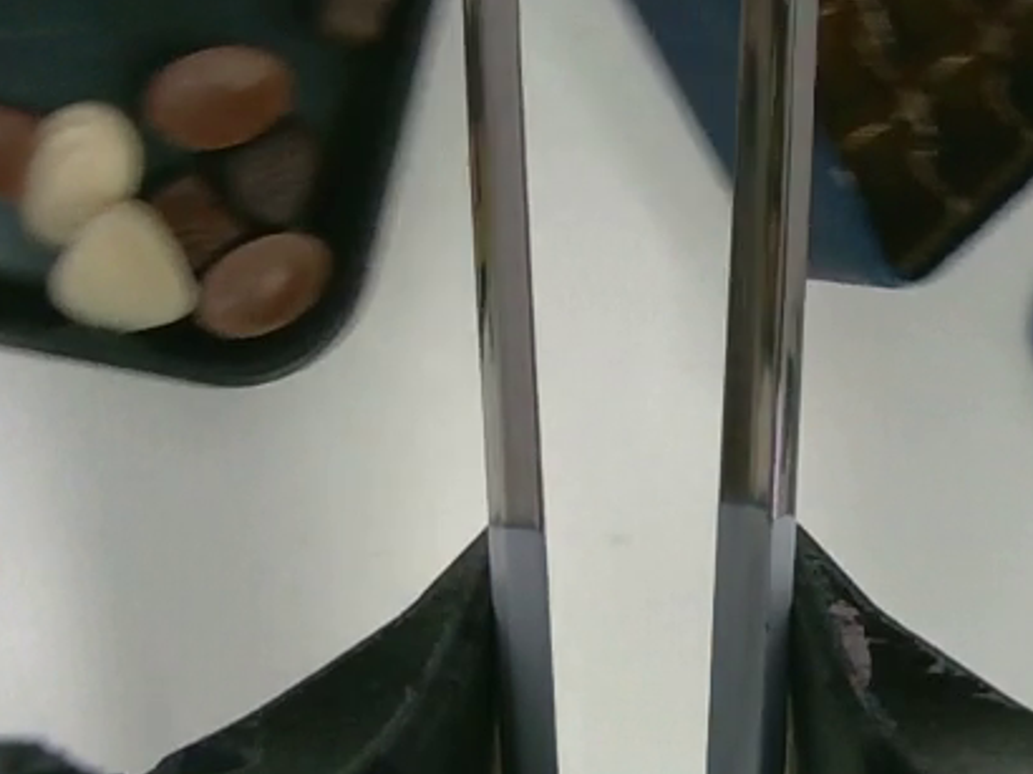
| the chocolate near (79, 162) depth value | 10.7 in |
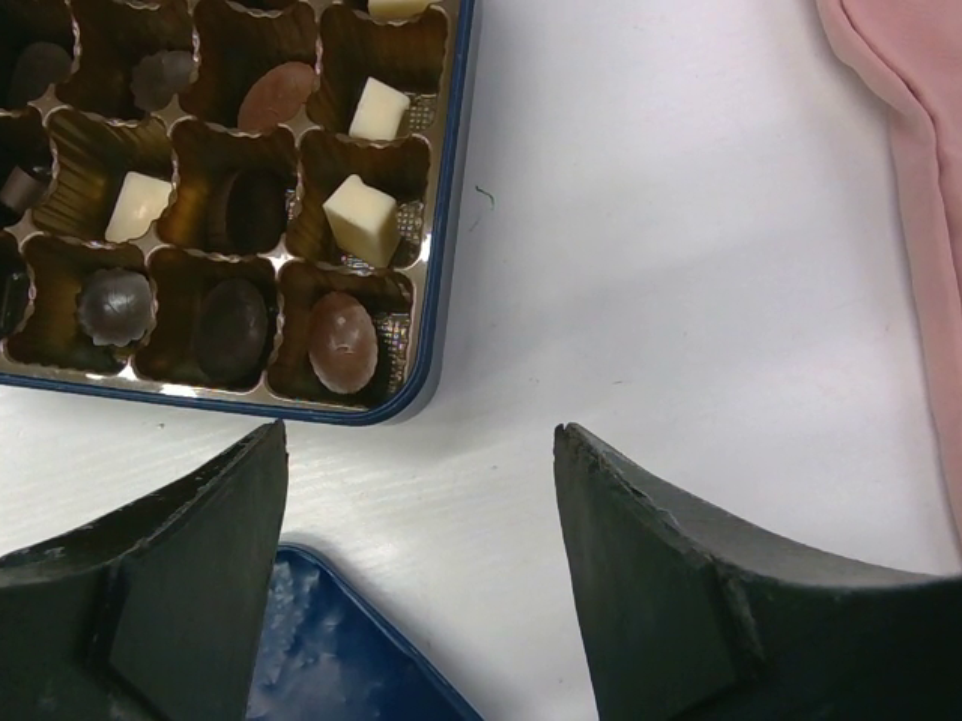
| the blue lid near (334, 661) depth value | 9.1 in |
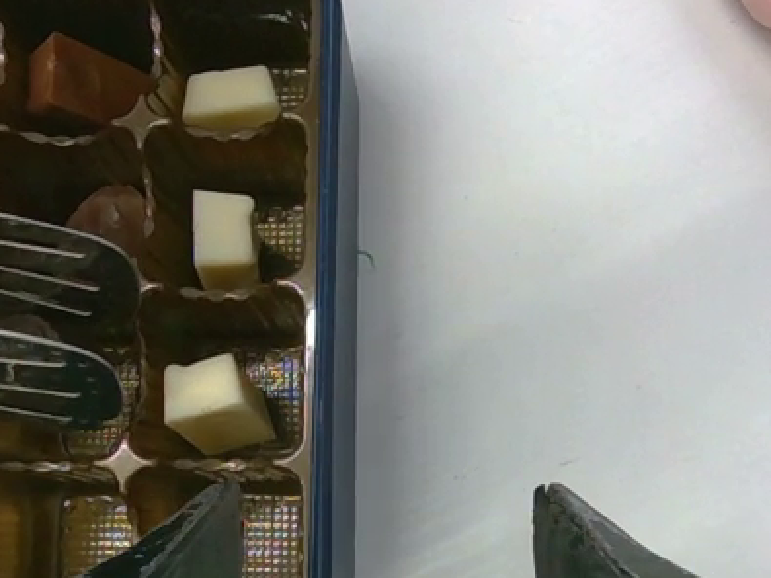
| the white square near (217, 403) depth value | 8.3 in |
